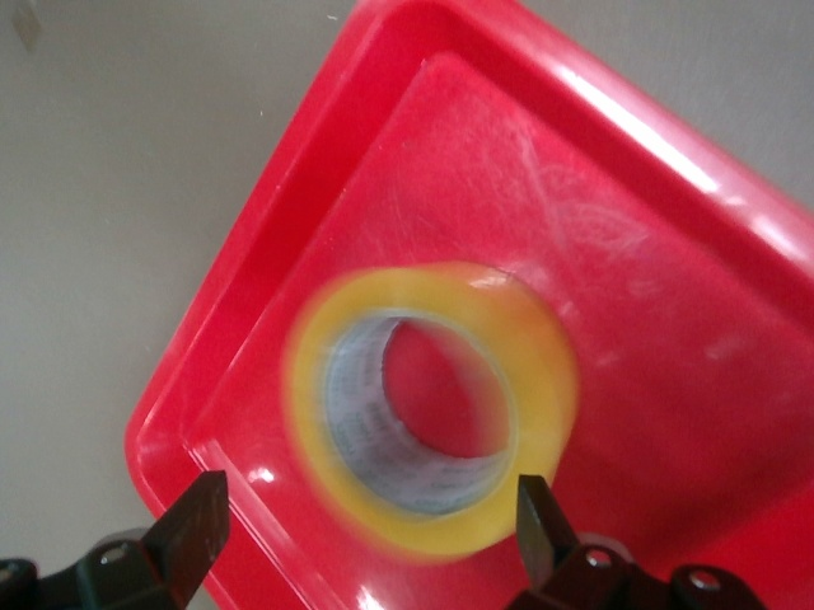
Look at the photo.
Left or right of the gripper: the tape seen at (x=430, y=502)? Reply in plain English. -> That's right.
Given the wrist camera frame, should the end effector be moved up or down to point directly at the tape seen at (x=430, y=502)? Reply in plain English. -> The gripper should go down.
Along the direction of approach, how far does the tape seen at (x=430, y=502) lie ahead of the tips, in millimeters? Reply in plain English. -> About 29 mm along the axis.
